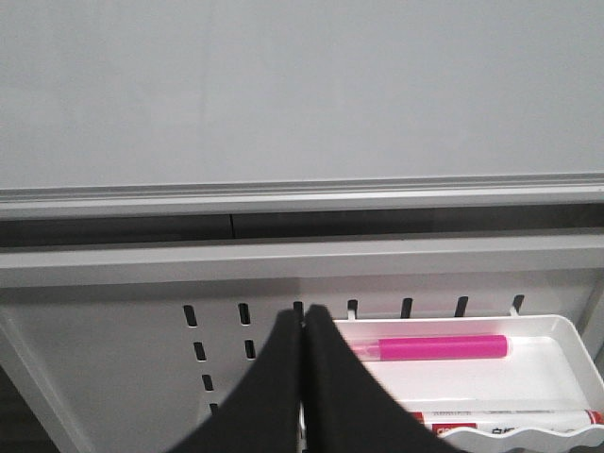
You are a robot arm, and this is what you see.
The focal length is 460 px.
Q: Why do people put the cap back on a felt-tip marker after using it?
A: The cap keeps the ink in the tip from drying out.
Q: Are the camera and the pink pen located at x=438, y=347 separated by more than 9.1 in? Yes or no?
A: yes
Q: Guess how far pixel x=458, y=417 is from the lens. A rough figure will do.
A: about 12 in
Q: The white tray located at x=566, y=372 — depth? A rough figure will do.
A: about 13 in
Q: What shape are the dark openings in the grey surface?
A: Small, narrow rounded slots
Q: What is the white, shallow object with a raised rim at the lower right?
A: It is a white tray.
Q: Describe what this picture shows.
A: A dark pointed gripper part reaches over a grey slotted surface, beside a white tray holding a bright pink stick-like item, with plain grey panels behind.
